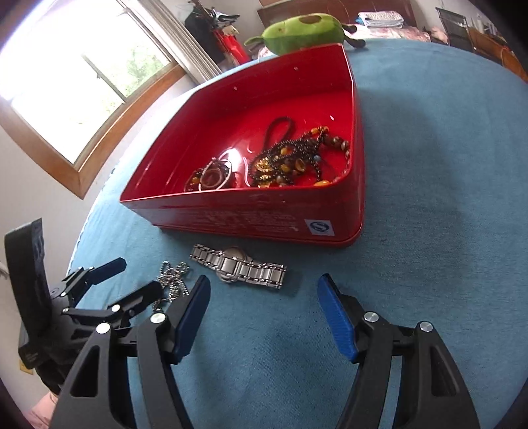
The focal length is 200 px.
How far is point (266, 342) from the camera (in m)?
0.124
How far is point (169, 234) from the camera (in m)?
0.227
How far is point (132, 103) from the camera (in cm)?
114.2
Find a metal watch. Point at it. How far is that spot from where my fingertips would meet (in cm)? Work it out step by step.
Where the fingertips would meet: pixel (265, 281), depth ≈ 12.9 cm
Metal watch: pixel (231, 264), depth ≈ 15.8 cm
Ahead = object depth - fingertip depth = 15.8 - 12.9 = 2.9 cm
Right of the fingertips ≈ -2.7 cm
Down from the fingertips ≈ -0.6 cm
Total distance = sqrt(ahead^2 + right^2 + down^2) = sqrt(2.9^2 + (-2.7)^2 + (-0.6)^2) = 4.0 cm
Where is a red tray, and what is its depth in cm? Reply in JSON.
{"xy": [307, 85], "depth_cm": 22.7}
